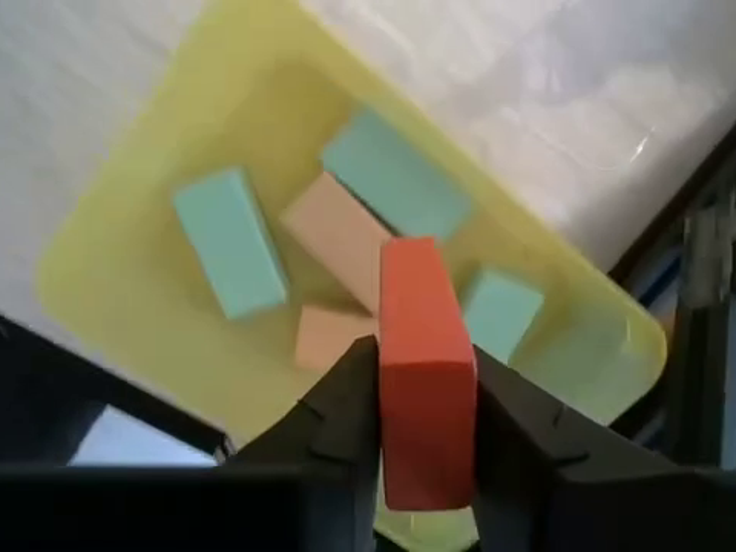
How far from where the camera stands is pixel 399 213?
213 millimetres

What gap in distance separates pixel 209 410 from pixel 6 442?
116 mm

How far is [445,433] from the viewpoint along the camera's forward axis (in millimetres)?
74

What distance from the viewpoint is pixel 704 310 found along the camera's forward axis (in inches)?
6.88

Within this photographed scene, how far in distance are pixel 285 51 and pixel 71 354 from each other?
18.2 centimetres

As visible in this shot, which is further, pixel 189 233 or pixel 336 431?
pixel 189 233

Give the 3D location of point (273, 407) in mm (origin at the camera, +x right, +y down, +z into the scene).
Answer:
(-49, 68, 261)

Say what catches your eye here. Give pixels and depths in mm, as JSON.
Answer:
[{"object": "red block", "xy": [422, 361], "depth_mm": 72}, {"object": "yellow tray", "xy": [160, 201], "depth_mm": 225}]

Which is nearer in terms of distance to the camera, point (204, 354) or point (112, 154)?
point (112, 154)

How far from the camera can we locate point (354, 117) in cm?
20.9

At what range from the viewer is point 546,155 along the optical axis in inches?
8.58

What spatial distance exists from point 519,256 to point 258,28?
0.491 ft

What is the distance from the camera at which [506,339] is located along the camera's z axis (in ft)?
0.743

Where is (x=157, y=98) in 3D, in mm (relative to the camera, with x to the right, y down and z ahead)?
(-89, -75, 210)

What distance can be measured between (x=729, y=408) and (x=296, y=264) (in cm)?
17.0

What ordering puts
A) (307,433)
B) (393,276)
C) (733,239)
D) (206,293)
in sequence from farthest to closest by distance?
(206,293) > (733,239) > (393,276) > (307,433)

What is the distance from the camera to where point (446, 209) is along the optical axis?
217 millimetres

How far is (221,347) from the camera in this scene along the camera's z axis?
0.250 metres
